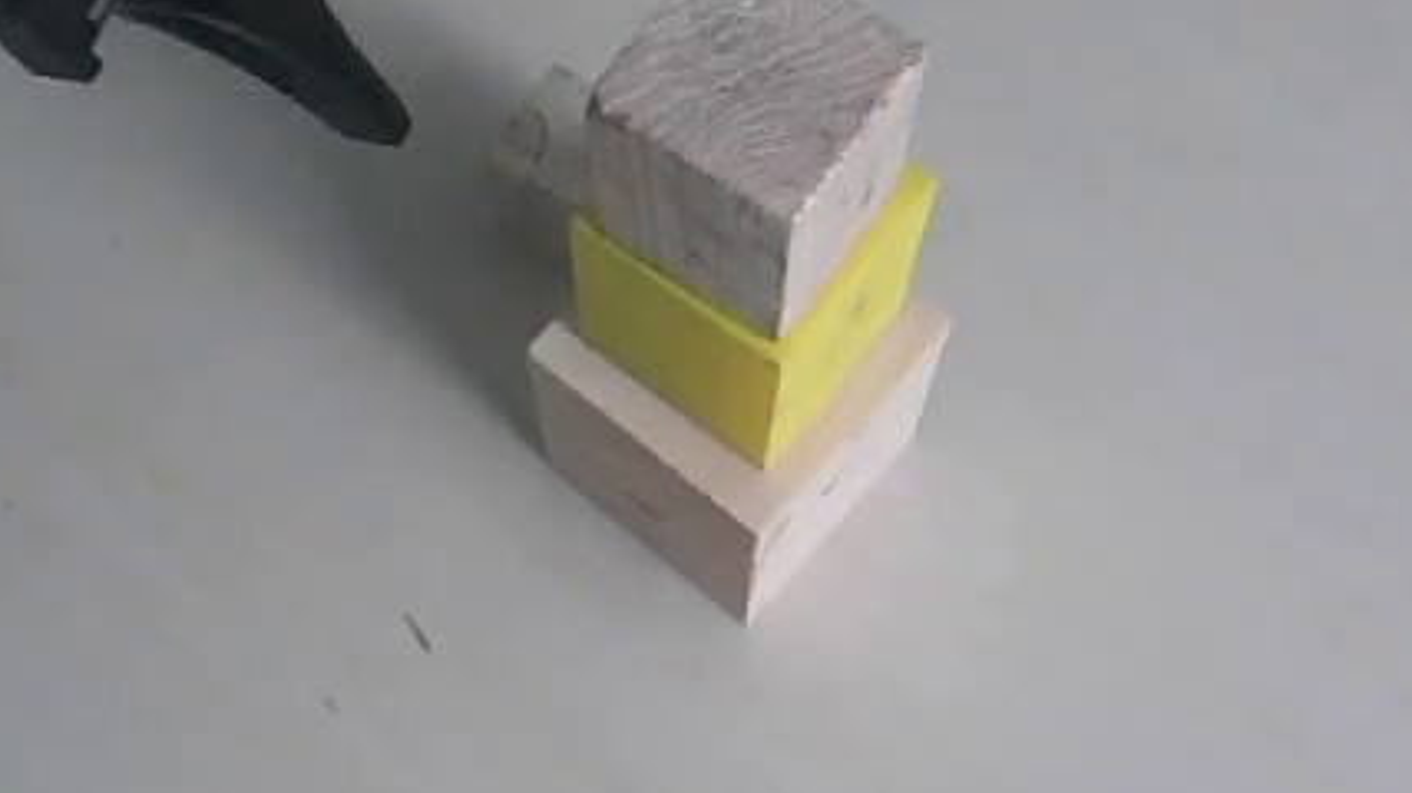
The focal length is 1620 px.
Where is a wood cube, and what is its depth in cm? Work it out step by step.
Location: (752, 117)
Edges: (626, 48), (874, 212)
Span in pixels = √((874 - 626)² + (212 - 48)²) = 297 px
Real span ≈ 6.4 cm
Distance = focal length × real span / span in pixels = 1620 × 6.4 / 297 = 34.9 cm
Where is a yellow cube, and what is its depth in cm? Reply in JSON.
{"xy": [752, 388], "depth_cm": 37.6}
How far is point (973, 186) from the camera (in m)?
0.536
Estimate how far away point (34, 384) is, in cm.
51.2
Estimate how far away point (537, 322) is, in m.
0.519
